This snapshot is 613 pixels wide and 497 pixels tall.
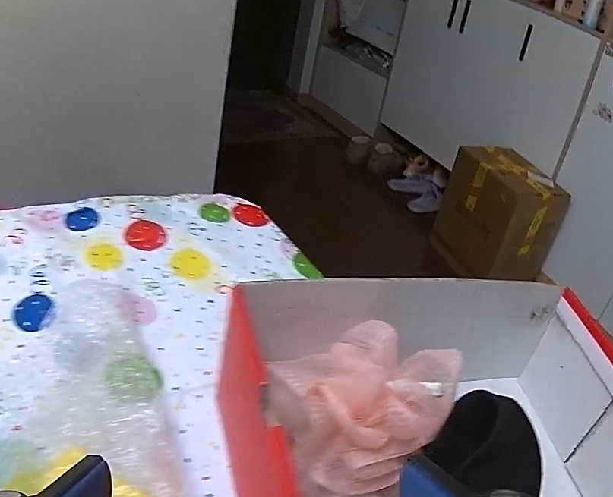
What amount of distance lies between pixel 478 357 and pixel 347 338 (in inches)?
5.56

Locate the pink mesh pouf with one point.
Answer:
(361, 408)

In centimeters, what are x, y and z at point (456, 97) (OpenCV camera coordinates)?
(62.8, -64.0, 226.9)

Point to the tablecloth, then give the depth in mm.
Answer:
[140, 237], 560 mm

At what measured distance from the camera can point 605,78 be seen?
167.6cm

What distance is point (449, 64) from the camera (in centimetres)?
227.2

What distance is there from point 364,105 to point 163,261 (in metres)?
2.45

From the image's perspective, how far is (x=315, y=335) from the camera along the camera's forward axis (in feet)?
1.30

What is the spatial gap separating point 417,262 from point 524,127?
0.66 meters

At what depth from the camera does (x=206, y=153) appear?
1446 mm

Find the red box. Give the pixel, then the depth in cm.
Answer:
(261,429), 28.6 cm

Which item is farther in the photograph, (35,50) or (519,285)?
(35,50)

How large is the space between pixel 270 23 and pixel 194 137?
1875 millimetres

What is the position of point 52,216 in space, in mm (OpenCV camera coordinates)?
(-268, -40, 564)

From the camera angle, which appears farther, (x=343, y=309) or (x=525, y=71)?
(x=525, y=71)

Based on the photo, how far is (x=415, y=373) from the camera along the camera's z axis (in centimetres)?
33.5

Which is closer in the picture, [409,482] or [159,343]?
[409,482]

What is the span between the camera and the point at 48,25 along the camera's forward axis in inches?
41.42

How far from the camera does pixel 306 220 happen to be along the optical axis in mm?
2157

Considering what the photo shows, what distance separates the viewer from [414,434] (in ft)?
1.00
